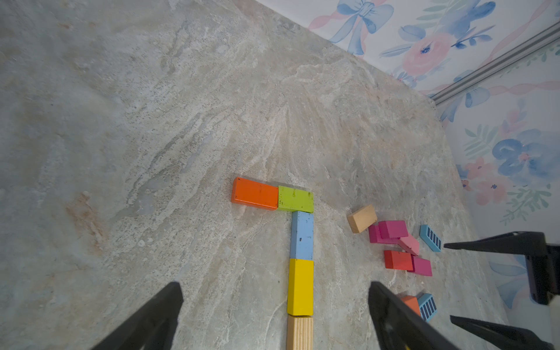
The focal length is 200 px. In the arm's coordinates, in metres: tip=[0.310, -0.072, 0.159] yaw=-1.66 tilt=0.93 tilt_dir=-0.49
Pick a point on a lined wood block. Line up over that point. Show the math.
Lined wood block: pixel (362, 219)
Spot straight below the gripper: (213, 271)
Offset right in the image ≈ 0.243 m
Offset up in the image ≈ 0.071 m
Image right, in the arm's axes = (cos(yaw), sin(yaw)) = (cos(-1.66), sin(-1.66)) = (-0.089, -0.996)
Image up, in the arm's axes = (-sin(yaw), cos(yaw)) = (0.996, -0.089)
Move = offset right × image right + offset up × image up = 0.243 × (-0.089, -0.996) + 0.071 × (0.996, -0.089) = (0.049, -0.248) m
New position = tip + move = (0.310, -0.072) + (0.049, -0.248) = (0.359, -0.320) m
Distance to move = √(0.049² + (-0.248)²) = 0.253 m
Lined up before moving (within 0.02 m)? 0.253 ≥ 0.02, so no
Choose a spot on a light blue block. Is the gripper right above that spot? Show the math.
Light blue block: pixel (302, 219)
Spot straight below the gripper: (213, 271)
Offset right in the image ≈ 0.114 m
Offset up in the image ≈ 0.061 m
Image right, in the arm's axes = (cos(yaw), sin(yaw)) = (cos(-1.66), sin(-1.66)) = (-0.089, -0.996)
Image up, in the arm's axes = (-sin(yaw), cos(yaw)) = (0.996, -0.089)
Move = offset right × image right + offset up × image up = 0.114 × (-0.089, -0.996) + 0.061 × (0.996, -0.089) = (0.051, -0.119) m
New position = tip + move = (0.310, -0.072) + (0.051, -0.119) = (0.361, -0.191) m
Distance to move = √(0.051² + (-0.119)²) = 0.129 m
Lined up (within 0.02 m)? 0.129 ≥ 0.02, so no
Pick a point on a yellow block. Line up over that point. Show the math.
Yellow block: pixel (300, 280)
Spot straight below the gripper: (213, 271)
Offset right in the image ≈ 0.107 m
Offset up in the image ≈ -0.011 m
Image right, in the arm's axes = (cos(yaw), sin(yaw)) = (cos(-1.66), sin(-1.66)) = (-0.089, -0.996)
Image up, in the arm's axes = (-sin(yaw), cos(yaw)) = (0.996, -0.089)
Move = offset right × image right + offset up × image up = 0.107 × (-0.089, -0.996) + (-0.011) × (0.996, -0.089) = (-0.020, -0.106) m
New position = tip + move = (0.310, -0.072) + (-0.020, -0.106) = (0.290, -0.178) m
Distance to move = √((-0.020)² + (-0.106)²) = 0.108 m
Lined up before moving (within 0.02 m)? 0.108 ≥ 0.02, so no
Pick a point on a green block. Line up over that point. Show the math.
Green block: pixel (294, 199)
Spot straight below the gripper: (213, 271)
Offset right in the image ≈ 0.102 m
Offset up in the image ≈ 0.086 m
Image right, in the arm's axes = (cos(yaw), sin(yaw)) = (cos(-1.66), sin(-1.66)) = (-0.089, -0.996)
Image up, in the arm's axes = (-sin(yaw), cos(yaw)) = (0.996, -0.089)
Move = offset right × image right + offset up × image up = 0.102 × (-0.089, -0.996) + 0.086 × (0.996, -0.089) = (0.077, -0.109) m
New position = tip + move = (0.310, -0.072) + (0.077, -0.109) = (0.387, -0.181) m
Distance to move = √(0.077² + (-0.109)²) = 0.133 m
Lined up before moving (within 0.02 m)? 0.133 ≥ 0.02, so no
